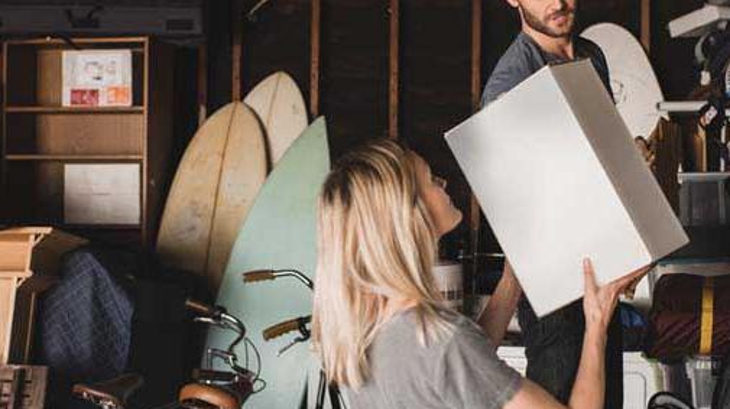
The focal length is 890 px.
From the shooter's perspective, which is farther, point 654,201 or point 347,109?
point 347,109

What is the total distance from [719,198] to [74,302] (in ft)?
7.73

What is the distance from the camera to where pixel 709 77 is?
3.17 m

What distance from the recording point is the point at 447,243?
3.77 metres

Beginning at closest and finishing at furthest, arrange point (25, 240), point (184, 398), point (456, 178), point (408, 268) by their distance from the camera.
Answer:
point (408, 268) → point (184, 398) → point (25, 240) → point (456, 178)

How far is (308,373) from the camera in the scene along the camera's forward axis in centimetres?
369

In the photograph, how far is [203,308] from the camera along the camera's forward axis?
2969 millimetres

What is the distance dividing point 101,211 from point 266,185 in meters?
0.79

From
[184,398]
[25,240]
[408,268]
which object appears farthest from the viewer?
[25,240]

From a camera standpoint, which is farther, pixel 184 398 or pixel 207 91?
pixel 207 91

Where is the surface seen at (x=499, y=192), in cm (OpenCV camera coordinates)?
(23, -2, 150)

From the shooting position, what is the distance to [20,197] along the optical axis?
4.24 metres

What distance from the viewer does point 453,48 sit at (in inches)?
166

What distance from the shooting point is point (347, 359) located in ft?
4.59

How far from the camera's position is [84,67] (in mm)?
4178

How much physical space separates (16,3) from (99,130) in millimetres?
670

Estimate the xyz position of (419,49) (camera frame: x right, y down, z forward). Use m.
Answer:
(0.26, -0.74, 4.25)

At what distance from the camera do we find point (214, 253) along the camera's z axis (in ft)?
13.5

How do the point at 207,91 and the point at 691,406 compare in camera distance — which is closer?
the point at 691,406

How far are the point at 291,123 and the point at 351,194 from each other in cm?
287

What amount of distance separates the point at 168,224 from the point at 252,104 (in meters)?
0.69

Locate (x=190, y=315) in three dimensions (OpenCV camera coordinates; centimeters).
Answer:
(-70, 45, 365)

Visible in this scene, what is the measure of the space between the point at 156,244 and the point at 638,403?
2238 millimetres
